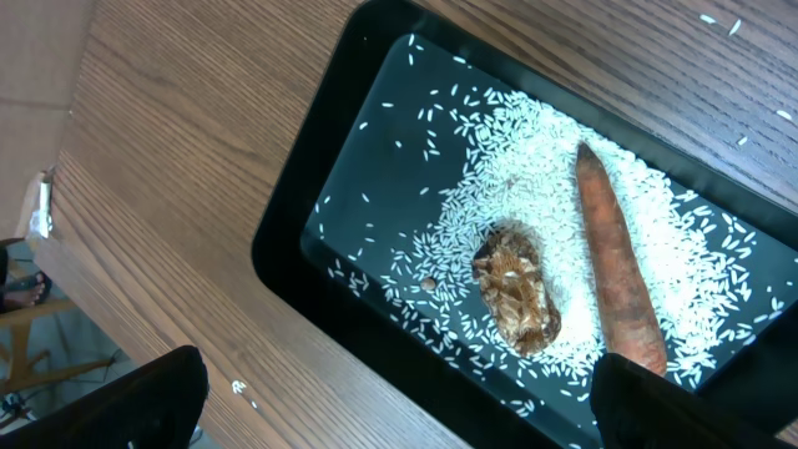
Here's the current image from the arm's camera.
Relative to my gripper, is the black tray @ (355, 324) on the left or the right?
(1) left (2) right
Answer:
1
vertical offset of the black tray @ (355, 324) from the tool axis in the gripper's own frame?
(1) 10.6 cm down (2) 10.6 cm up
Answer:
1
